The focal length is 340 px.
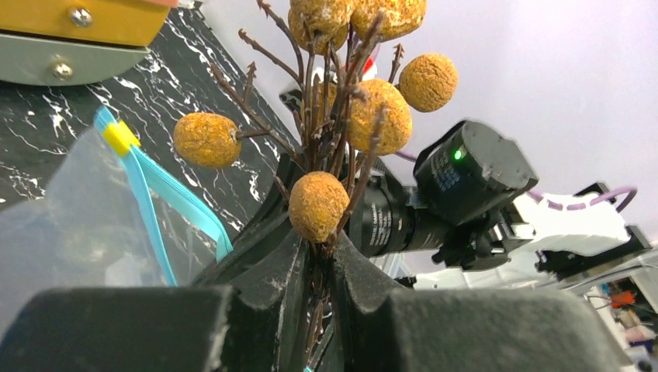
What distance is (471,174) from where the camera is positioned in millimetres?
212

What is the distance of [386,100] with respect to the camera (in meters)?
0.102

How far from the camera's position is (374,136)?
10.3cm

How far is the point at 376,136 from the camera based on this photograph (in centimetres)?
10.3

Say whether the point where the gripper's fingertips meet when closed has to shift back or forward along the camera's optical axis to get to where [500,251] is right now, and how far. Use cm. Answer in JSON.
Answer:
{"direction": "forward", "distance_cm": 13.6}

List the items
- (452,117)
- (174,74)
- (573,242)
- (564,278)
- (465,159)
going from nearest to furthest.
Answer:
(465,159)
(573,242)
(564,278)
(174,74)
(452,117)

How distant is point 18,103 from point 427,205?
48.4 centimetres

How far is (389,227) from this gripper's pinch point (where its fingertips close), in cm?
10.5

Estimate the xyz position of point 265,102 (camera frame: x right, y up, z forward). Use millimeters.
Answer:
(-138, 208, 806)

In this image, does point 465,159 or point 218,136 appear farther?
point 465,159

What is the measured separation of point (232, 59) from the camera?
2.625 feet

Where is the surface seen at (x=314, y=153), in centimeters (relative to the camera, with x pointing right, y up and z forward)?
(-0.3, 1.3, 12.1)

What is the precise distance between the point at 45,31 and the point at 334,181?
423 millimetres

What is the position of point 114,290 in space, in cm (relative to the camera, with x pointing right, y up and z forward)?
(-2.1, -1.0, 3.4)

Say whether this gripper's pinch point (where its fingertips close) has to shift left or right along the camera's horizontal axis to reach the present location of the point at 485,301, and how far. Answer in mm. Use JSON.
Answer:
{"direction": "right", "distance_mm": 18}

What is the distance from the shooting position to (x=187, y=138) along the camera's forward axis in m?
0.116

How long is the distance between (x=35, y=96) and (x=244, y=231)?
38.8 cm

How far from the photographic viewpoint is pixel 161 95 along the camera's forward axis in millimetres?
574

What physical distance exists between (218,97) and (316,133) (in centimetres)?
63.3

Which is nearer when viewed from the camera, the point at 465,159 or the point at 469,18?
the point at 465,159

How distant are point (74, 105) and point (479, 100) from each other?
0.702 metres

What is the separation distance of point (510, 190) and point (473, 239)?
7.5cm

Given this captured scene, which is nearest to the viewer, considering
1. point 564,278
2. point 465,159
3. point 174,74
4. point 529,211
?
point 465,159

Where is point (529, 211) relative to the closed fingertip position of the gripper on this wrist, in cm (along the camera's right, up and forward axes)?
(20.1, -0.3, 17.1)

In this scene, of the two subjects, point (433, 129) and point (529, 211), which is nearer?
point (529, 211)

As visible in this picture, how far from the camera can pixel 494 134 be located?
0.232 m

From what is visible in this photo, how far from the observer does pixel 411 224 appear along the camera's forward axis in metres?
0.253
